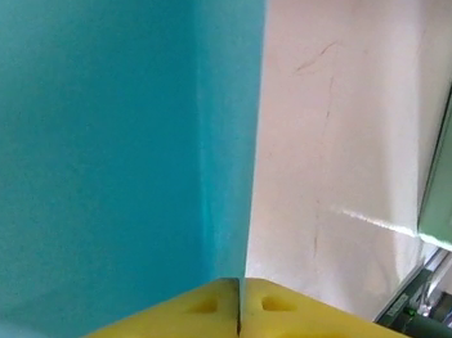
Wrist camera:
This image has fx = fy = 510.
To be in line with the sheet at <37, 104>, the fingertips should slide 4.7 cm to the left.
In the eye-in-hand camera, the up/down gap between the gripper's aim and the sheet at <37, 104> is 2.3 cm up.
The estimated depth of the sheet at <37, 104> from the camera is 11.9 cm.
